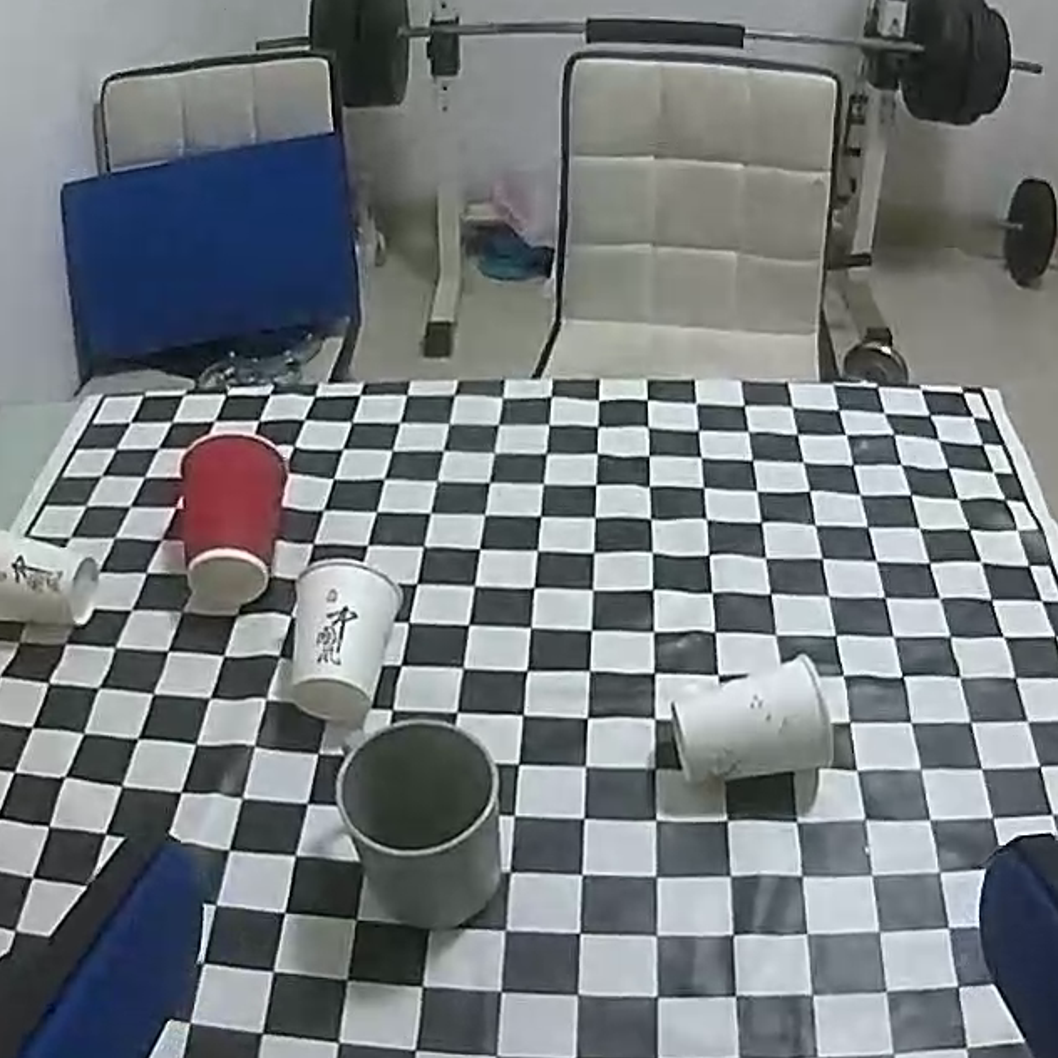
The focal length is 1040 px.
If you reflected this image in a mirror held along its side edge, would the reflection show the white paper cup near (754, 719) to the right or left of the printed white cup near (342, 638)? Left.
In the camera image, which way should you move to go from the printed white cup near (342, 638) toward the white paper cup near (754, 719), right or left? Right.
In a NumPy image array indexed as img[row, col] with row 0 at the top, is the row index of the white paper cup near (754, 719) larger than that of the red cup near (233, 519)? Yes.
